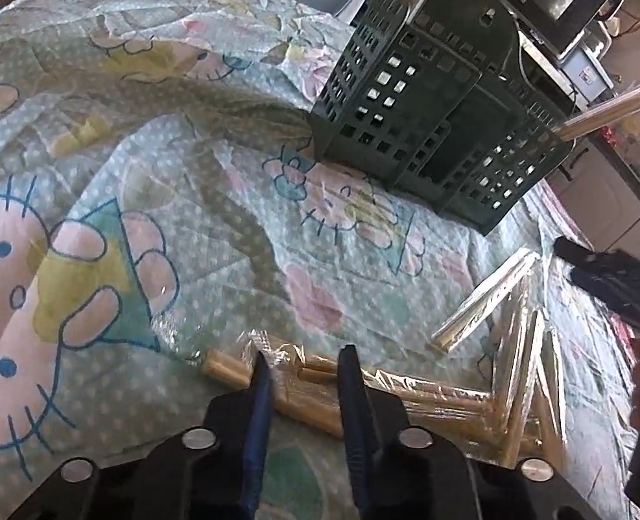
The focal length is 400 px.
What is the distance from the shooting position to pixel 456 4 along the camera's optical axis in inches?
9.47

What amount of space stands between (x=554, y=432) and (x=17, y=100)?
0.350 metres

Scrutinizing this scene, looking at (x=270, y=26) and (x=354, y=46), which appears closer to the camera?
(x=354, y=46)

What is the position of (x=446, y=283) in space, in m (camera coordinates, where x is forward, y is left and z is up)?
(0.241, -0.079, -0.014)

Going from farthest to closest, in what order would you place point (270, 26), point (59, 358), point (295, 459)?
point (270, 26), point (295, 459), point (59, 358)

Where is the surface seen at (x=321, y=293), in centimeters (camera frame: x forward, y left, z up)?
(18.1, -0.1, -1.5)

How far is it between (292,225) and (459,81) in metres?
0.138

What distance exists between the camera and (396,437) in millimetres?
76

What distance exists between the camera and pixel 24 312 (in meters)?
0.104

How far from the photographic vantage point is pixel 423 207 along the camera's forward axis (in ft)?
0.944

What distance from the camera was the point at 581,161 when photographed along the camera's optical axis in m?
1.404

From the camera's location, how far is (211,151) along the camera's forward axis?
20.3 cm

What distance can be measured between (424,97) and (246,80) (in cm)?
12.8

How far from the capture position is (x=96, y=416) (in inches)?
3.93

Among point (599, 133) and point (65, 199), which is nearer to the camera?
point (65, 199)

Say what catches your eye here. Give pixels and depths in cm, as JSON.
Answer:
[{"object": "cartoon-cat bedsheet", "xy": [41, 181], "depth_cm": 13.3}, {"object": "dark green perforated basket", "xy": [430, 117], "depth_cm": 23.9}]

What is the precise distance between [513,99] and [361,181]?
122 millimetres

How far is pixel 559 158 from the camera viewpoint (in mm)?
266
